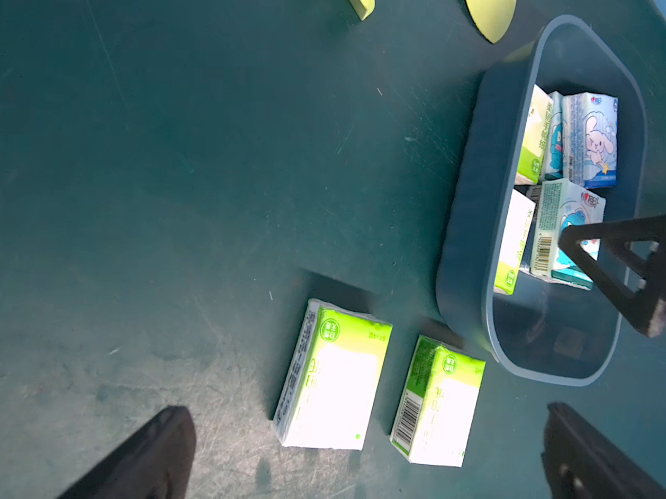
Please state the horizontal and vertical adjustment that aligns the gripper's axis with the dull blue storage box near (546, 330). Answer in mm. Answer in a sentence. You'd move 157 mm right and 150 mm down.
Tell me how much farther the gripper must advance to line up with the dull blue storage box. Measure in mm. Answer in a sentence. That'd be 170 mm.
